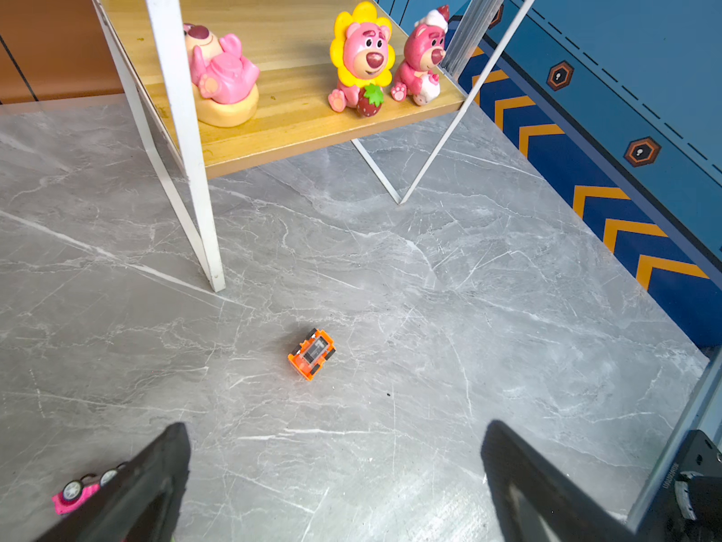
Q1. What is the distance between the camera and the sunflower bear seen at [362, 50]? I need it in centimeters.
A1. about 21.8cm

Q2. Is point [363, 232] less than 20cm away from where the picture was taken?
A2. no

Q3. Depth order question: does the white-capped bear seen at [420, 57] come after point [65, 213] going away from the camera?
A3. no

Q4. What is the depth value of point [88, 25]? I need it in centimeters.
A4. about 33.5cm

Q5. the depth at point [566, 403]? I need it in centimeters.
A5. about 40.3cm

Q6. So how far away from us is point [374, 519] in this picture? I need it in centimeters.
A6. about 27.6cm

